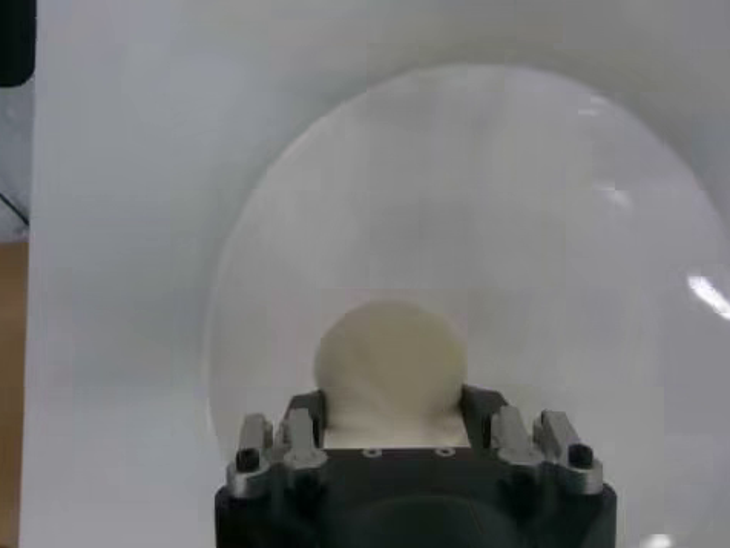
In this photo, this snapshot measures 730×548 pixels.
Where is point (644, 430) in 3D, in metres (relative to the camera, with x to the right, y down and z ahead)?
(0.173, 0.097, 0.305)

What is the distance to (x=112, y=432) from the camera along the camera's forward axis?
0.892ft

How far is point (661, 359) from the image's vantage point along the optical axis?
0.303 meters

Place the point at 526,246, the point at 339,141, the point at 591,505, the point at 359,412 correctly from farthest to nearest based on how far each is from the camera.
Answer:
the point at 526,246 > the point at 339,141 > the point at 359,412 > the point at 591,505

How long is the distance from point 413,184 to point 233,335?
12.6 centimetres

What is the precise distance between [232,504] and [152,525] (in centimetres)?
17.3

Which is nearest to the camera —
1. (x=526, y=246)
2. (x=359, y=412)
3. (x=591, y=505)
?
(x=591, y=505)

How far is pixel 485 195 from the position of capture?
0.289 m

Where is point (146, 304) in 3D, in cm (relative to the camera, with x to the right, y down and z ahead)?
(-11.8, 1.7, 27.4)

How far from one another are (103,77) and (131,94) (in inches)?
0.65

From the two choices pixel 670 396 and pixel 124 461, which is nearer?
pixel 124 461

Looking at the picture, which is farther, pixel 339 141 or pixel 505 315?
pixel 505 315

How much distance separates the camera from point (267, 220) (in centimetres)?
26.1

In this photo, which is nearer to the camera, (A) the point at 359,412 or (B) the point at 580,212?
(A) the point at 359,412

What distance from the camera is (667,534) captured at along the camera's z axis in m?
0.310

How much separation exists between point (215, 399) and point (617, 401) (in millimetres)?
236

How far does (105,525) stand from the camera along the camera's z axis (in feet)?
0.890

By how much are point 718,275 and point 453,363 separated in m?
0.186

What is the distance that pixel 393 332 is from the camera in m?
0.226

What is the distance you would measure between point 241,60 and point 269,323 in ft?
0.474

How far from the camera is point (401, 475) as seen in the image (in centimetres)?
15.0

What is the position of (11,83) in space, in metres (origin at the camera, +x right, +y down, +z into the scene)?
(-0.503, -0.270, 0.727)

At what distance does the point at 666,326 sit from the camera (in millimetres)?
301
